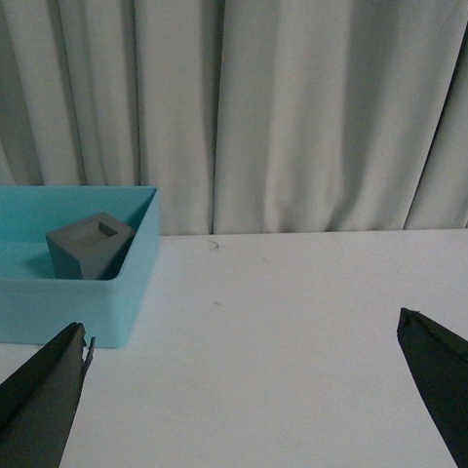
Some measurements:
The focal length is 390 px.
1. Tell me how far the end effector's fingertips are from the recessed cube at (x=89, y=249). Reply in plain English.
Something like 39.9cm.
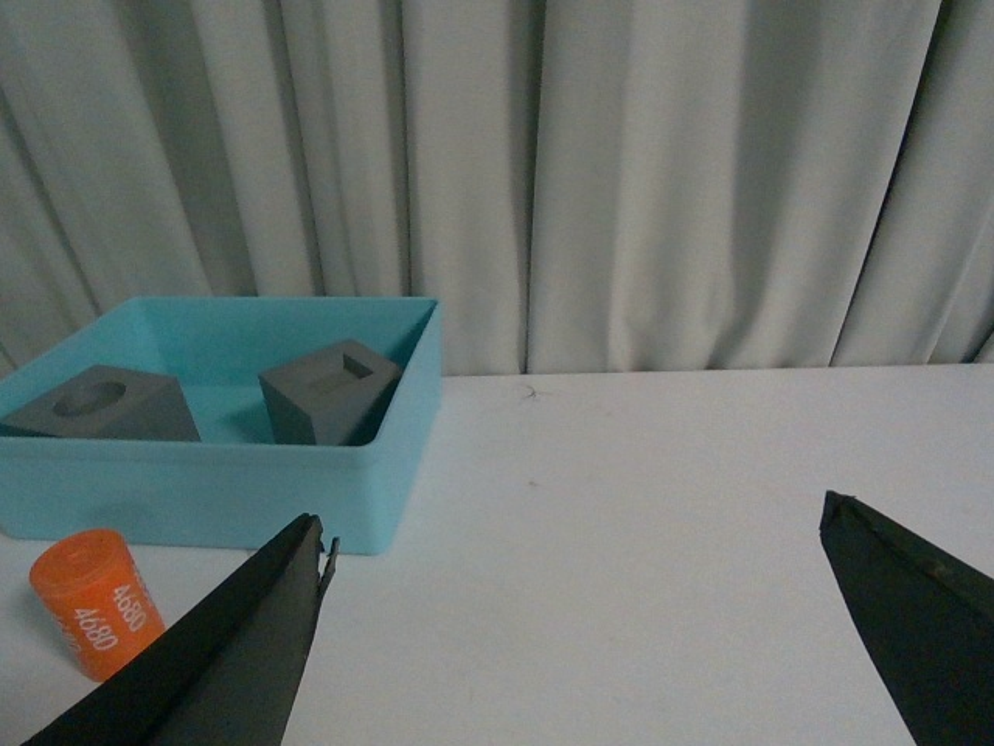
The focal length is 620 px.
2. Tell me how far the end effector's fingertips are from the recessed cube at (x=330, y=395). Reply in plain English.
Something like 40.4cm.
